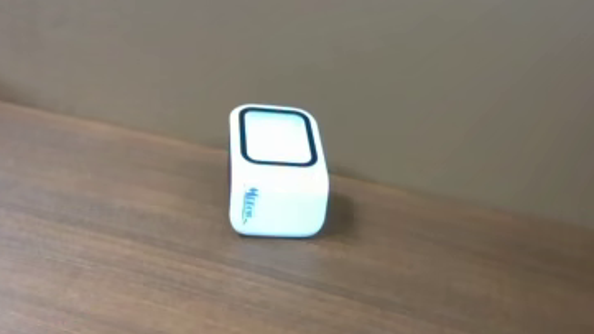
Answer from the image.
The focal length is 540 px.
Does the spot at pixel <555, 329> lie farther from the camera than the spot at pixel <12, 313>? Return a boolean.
true

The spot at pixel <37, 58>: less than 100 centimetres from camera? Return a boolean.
true

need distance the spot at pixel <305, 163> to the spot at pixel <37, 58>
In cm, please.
around 40.9 centimetres

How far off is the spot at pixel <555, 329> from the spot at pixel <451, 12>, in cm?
around 31.6 centimetres

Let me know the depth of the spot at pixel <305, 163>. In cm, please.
around 49.7 centimetres

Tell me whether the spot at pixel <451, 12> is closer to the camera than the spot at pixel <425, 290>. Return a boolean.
false

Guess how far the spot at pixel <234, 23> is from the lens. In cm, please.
around 60.3 centimetres

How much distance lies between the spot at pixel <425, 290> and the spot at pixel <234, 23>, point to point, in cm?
around 35.5 centimetres

